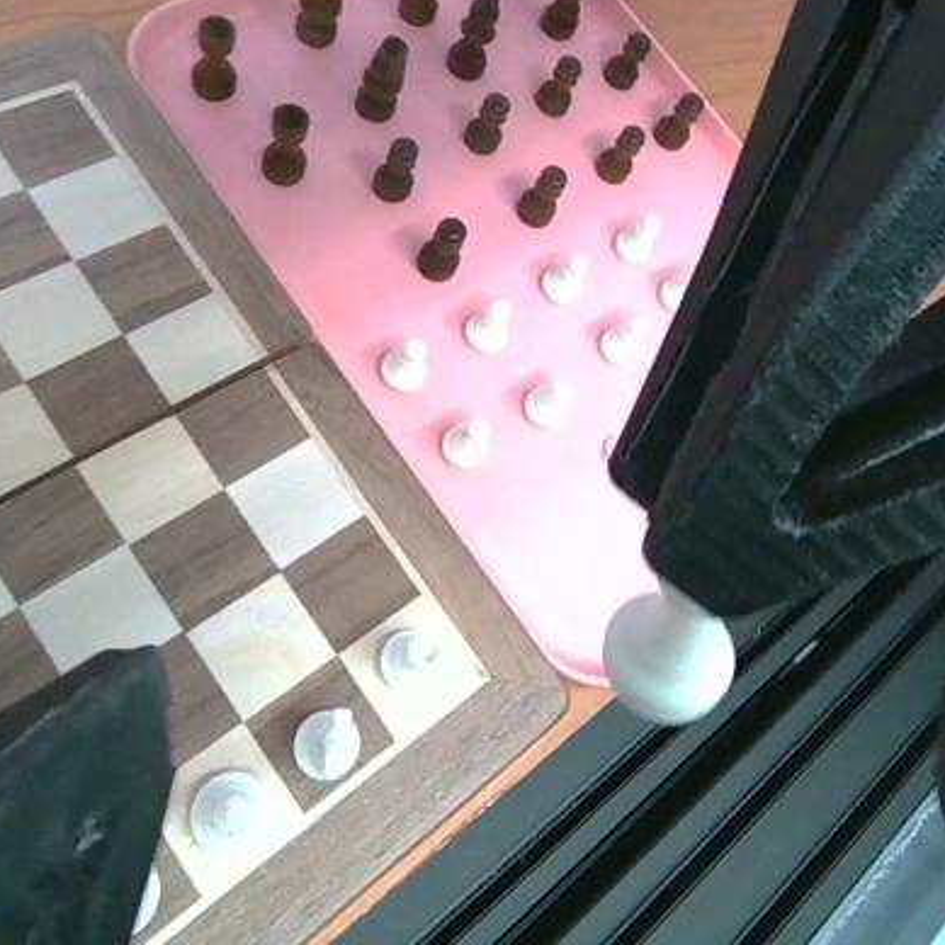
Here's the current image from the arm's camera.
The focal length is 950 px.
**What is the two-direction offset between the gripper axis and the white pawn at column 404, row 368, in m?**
Left by 0.05 meters / down by 0.07 meters

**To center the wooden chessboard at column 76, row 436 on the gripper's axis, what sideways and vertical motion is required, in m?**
Left by 0.14 meters / down by 0.06 meters

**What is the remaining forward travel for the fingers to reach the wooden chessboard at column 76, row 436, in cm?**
17 centimeters

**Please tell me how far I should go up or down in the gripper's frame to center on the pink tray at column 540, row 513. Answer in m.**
Down by 0.12 meters

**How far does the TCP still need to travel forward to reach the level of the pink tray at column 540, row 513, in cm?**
21 centimeters

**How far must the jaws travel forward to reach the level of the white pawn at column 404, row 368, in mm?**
230 millimeters

